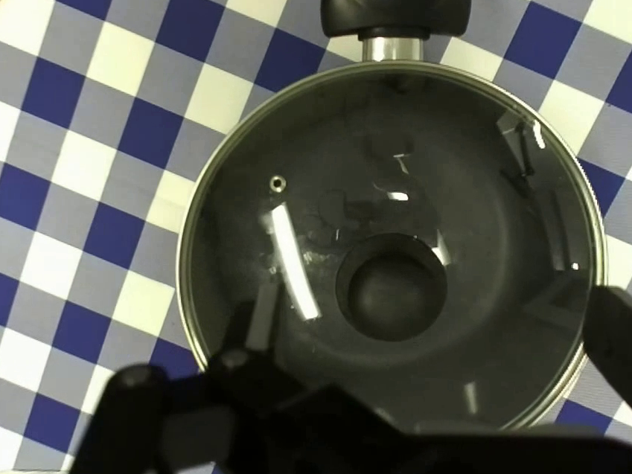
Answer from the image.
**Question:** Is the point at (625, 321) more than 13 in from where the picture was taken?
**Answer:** No

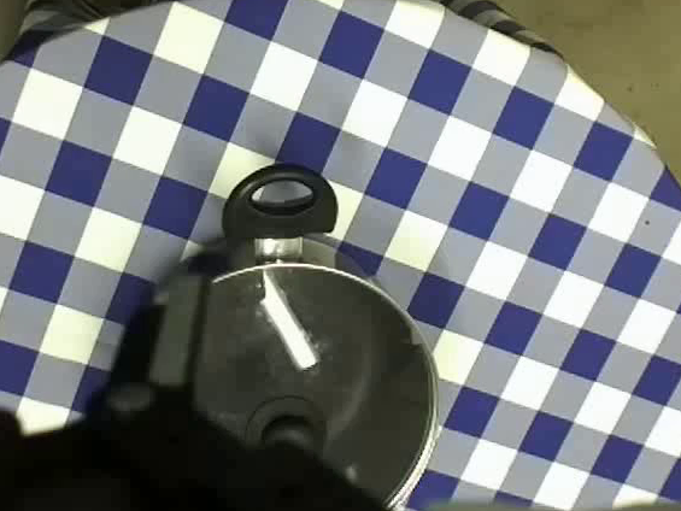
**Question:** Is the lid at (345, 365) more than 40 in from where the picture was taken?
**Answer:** No

